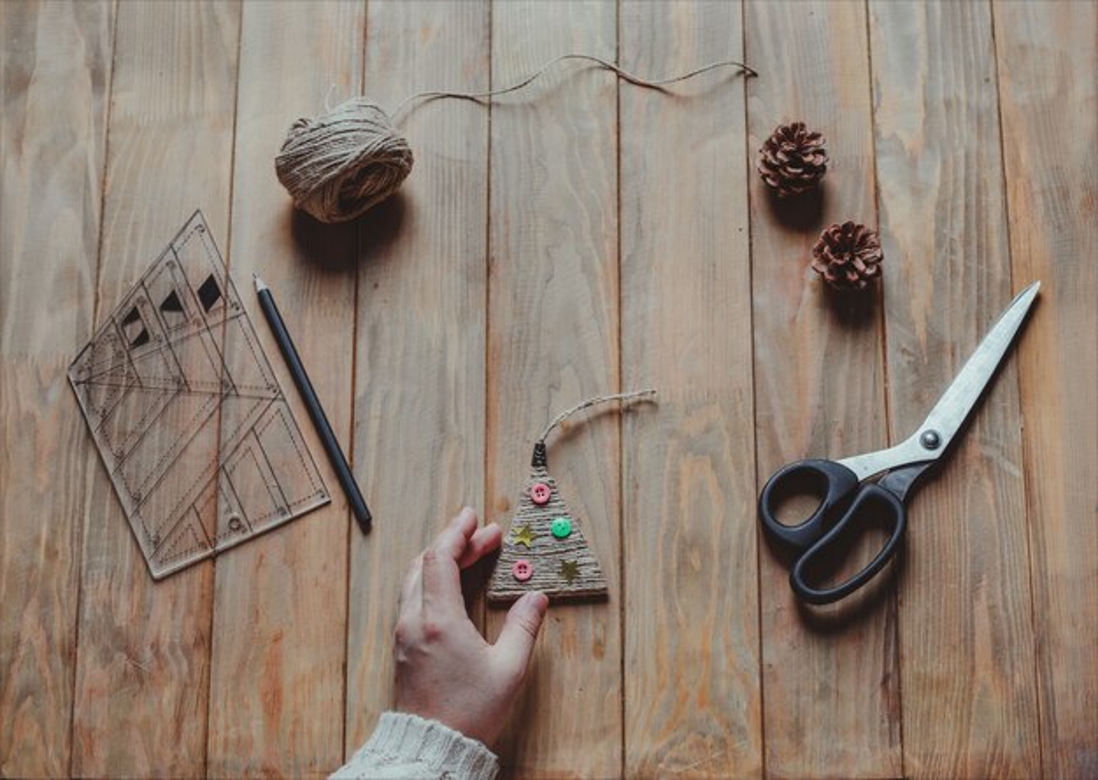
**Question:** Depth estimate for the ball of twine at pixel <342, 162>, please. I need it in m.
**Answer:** Roughly 0.972 m.

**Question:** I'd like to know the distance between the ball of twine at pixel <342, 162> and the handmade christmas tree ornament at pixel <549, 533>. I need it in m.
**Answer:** 0.264 m

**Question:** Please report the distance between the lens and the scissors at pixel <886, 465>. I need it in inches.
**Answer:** Around 38.4 in.

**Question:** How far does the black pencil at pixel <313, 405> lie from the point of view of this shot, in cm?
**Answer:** Close to 100.0 cm.

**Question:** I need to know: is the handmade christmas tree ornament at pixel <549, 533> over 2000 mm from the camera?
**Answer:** no

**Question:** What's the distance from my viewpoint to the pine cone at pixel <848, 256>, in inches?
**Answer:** 38.9 in or so.

